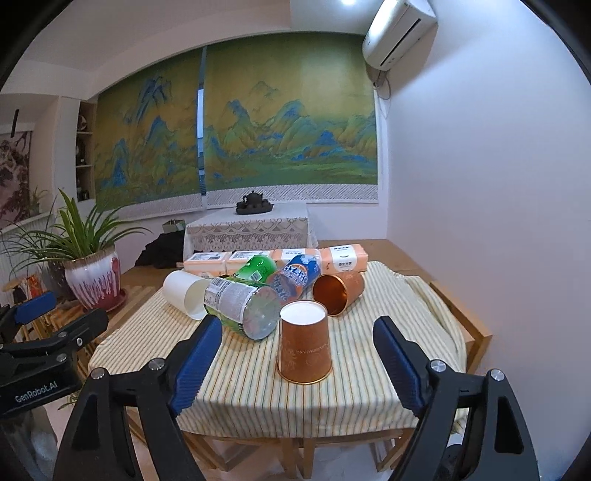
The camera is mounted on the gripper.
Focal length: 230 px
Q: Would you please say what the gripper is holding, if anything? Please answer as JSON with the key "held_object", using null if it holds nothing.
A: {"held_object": null}
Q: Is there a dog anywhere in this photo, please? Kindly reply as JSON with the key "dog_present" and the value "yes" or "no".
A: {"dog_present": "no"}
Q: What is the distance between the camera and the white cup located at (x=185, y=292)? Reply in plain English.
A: Somewhere near 13.4in.
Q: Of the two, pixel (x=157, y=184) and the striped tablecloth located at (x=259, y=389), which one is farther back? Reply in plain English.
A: Pixel (x=157, y=184) is more distant.
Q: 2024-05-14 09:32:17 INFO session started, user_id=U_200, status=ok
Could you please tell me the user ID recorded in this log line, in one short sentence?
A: The user ID is U_200.
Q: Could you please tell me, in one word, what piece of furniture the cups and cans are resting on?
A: Table
